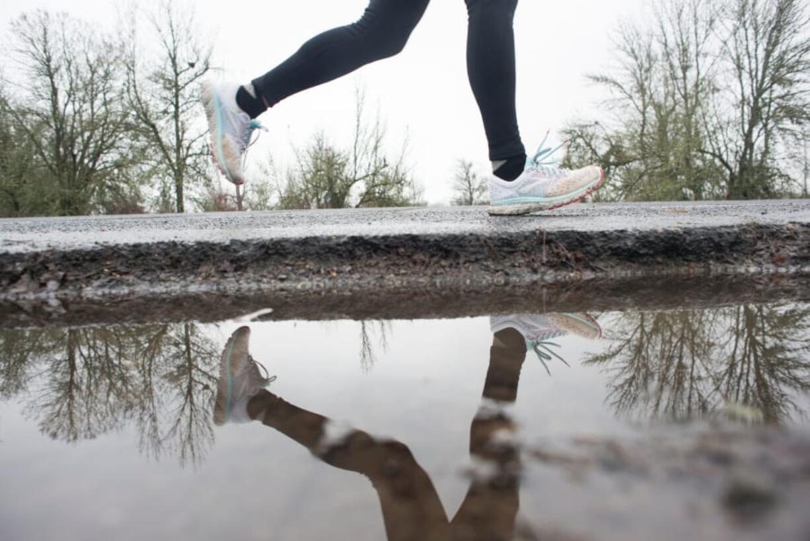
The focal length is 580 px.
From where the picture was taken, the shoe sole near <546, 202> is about 1.4 m away.
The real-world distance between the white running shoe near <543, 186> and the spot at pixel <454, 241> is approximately 0.4 m.
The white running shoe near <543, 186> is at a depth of 1.3 m.
